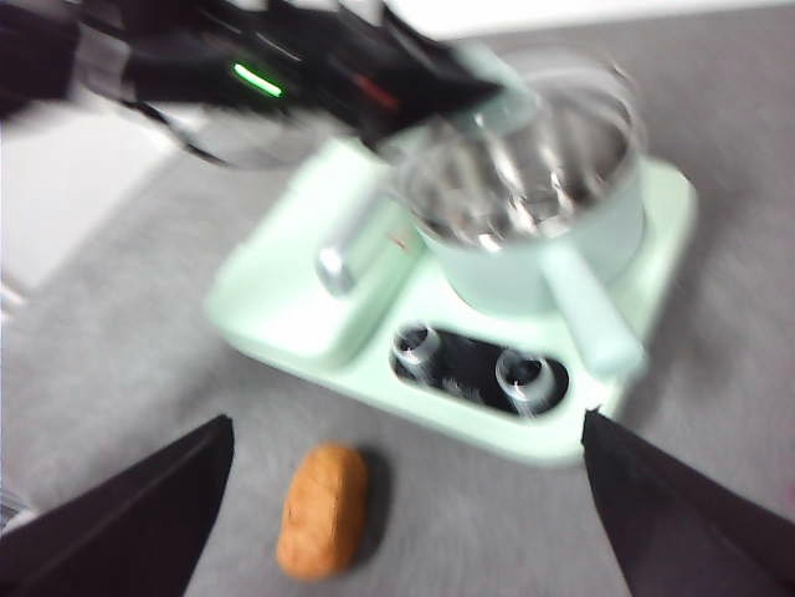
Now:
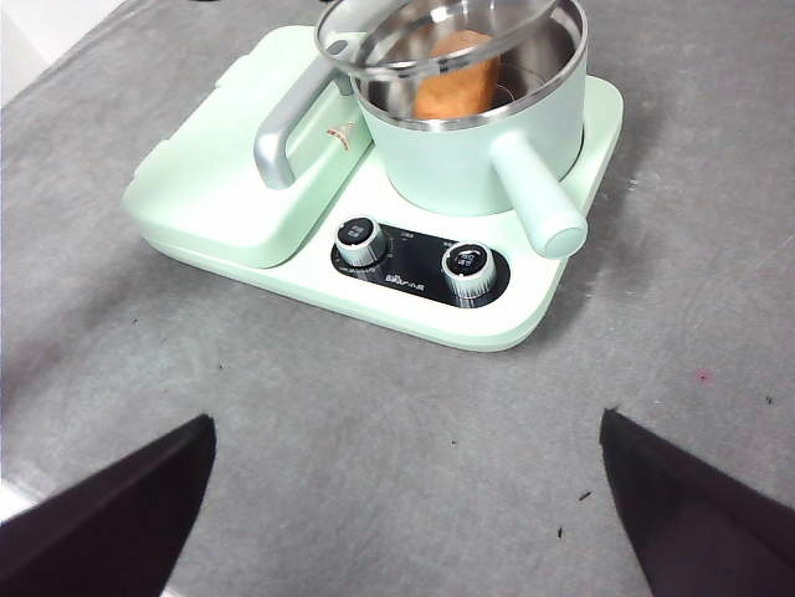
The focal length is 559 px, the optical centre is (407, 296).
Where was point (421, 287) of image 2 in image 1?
[478, 394]
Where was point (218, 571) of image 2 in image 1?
out of view
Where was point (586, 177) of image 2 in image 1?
[648, 274]
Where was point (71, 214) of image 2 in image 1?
[167, 307]
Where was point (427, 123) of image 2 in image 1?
[479, 241]
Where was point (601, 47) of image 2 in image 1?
[665, 121]
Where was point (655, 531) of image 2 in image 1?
on the gripper
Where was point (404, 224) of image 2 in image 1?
[458, 329]
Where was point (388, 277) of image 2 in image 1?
[444, 383]
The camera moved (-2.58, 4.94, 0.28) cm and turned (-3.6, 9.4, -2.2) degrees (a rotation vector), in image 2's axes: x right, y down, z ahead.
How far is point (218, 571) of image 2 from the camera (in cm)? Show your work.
Match in image 1: out of view, so can't triangulate
Depth: about 35.6 cm
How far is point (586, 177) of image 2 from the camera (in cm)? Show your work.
Match in image 1: (648, 274)
Lens distortion: small
Without the rotation = (648, 274) rotated by (3.6, -9.4, 2.2) degrees = (548, 248)
Parallax in y = 248 - 177 = 71 px
Pixels from centre = 248 - 296 = -48 px
Depth = (focal length * move down - pixels from centre * move ahead) / parallax = (559 * 4.94 - (-48) * 0.28) / 71 = (2761.46 - (-13.44)) / 71 = 2774.9 / 71 = 39.1 cm
